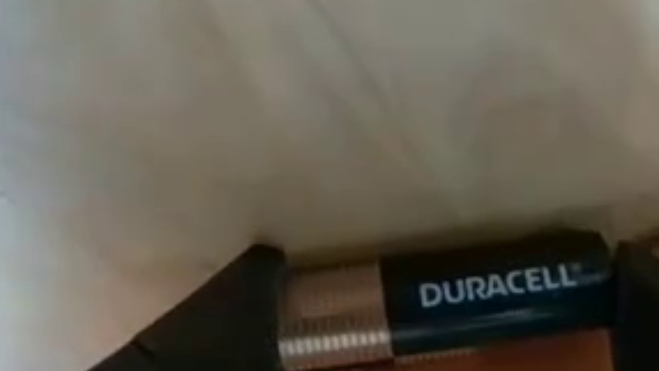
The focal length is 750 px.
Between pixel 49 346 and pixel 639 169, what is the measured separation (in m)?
0.09

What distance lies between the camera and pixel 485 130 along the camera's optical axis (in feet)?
0.28

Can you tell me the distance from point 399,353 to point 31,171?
0.05 m

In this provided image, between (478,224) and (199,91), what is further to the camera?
(478,224)

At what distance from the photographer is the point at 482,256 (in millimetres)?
105

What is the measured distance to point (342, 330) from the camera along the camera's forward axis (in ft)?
0.34

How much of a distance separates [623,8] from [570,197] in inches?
1.32

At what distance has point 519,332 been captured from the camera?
103 mm

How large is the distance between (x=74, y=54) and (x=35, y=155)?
0.02 meters

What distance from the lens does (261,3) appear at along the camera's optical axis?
67 mm

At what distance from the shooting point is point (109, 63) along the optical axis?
7.1cm

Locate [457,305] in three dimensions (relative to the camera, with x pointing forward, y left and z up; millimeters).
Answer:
(103, -18, -16)

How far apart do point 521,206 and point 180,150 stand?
0.150 feet

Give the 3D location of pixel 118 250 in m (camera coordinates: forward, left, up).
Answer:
(0.099, 0.027, -0.008)

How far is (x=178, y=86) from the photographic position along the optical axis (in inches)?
2.95

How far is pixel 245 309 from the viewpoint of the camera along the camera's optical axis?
86 mm

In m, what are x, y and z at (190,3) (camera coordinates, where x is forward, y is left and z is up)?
(0.066, 0.012, 0.016)

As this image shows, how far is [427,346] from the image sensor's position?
10.4 cm

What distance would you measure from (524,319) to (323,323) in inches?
1.08

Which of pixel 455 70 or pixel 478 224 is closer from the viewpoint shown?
pixel 455 70
